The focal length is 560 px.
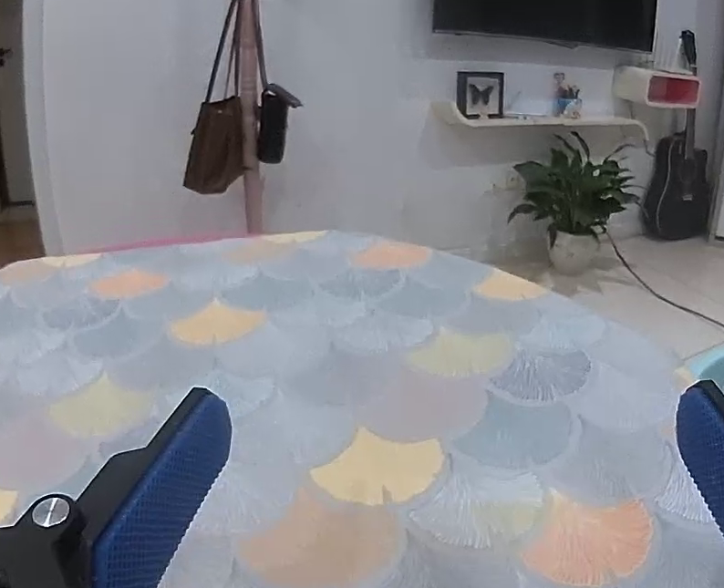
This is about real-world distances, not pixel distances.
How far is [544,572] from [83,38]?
1740mm

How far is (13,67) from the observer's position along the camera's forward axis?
8.310ft

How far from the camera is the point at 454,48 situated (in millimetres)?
1783

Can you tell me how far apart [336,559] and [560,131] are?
215.2cm

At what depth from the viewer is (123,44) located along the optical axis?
1.449 metres

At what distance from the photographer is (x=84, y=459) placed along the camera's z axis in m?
0.228

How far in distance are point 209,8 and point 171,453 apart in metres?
1.696

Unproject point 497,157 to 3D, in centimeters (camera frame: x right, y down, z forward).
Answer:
(50.1, -51.0, 200.9)

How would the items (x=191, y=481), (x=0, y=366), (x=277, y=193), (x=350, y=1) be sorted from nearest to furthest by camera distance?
(x=191, y=481), (x=0, y=366), (x=350, y=1), (x=277, y=193)

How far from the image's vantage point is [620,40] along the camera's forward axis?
1905 mm

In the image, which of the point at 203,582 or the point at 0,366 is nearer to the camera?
the point at 203,582

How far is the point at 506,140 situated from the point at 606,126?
1.611ft

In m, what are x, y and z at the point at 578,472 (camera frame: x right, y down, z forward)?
(0.089, 0.078, 0.217)

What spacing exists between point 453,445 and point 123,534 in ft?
0.613

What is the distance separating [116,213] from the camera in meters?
1.660

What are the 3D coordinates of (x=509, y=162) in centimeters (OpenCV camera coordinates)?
(55.4, -49.7, 203.3)

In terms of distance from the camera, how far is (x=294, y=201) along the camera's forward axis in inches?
72.56

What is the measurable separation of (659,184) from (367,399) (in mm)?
2478

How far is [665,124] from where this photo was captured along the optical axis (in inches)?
86.76

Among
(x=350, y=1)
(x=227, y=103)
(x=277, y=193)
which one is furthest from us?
(x=277, y=193)

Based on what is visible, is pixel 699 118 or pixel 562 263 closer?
pixel 562 263

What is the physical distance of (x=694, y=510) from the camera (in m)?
0.188

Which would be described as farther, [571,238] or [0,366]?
[571,238]
